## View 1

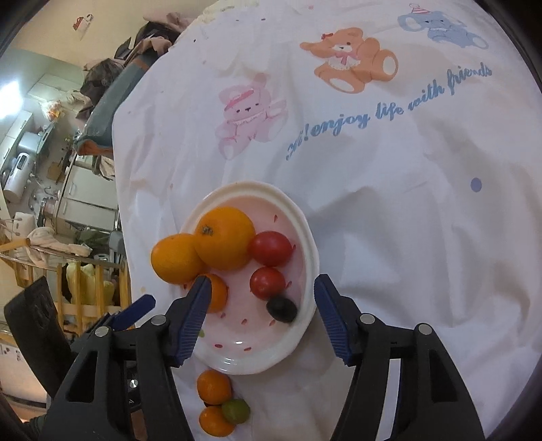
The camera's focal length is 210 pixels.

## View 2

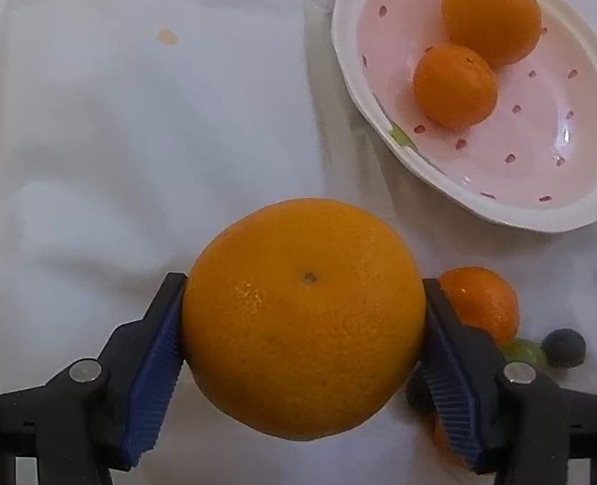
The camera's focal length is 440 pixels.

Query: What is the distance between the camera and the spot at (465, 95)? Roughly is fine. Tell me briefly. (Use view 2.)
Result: 19 centimetres, roughly.
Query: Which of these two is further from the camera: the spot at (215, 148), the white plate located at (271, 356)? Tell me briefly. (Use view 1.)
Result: Farther: the spot at (215, 148)
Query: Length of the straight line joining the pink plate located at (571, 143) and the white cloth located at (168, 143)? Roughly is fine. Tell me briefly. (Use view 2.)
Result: ~23 centimetres
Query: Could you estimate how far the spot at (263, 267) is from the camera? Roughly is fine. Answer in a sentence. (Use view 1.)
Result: It's roughly 19 centimetres from the lens.
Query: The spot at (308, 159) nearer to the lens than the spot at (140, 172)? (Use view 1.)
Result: Yes
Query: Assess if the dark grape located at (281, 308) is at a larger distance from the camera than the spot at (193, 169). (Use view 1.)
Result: No
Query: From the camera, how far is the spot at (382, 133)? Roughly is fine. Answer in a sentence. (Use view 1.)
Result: The depth is 14 centimetres.
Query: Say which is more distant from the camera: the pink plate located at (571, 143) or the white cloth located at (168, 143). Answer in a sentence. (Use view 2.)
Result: It's the pink plate.
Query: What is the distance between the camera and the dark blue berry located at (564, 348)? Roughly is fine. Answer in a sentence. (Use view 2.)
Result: I'd say 18 centimetres.
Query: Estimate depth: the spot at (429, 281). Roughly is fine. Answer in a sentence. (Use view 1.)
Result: I'd estimate 11 centimetres.
